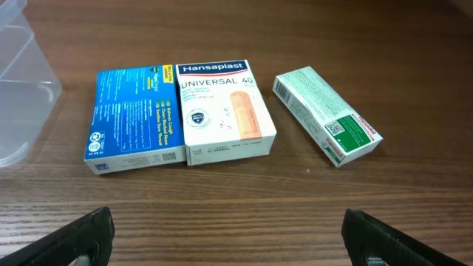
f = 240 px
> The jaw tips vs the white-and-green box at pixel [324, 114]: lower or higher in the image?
Lower
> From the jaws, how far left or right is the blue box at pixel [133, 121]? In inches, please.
3.6 inches left
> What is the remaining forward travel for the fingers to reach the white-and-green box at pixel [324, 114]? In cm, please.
15.8 centimeters
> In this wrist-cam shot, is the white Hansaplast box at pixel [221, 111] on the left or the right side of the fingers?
Left
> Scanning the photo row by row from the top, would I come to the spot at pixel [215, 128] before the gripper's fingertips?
Yes
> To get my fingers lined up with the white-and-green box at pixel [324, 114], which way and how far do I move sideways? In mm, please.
91 millimeters right
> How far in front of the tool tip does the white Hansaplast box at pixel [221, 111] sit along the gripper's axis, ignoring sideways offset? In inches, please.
5.3 inches
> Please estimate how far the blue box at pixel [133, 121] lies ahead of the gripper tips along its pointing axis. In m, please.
0.126 meters
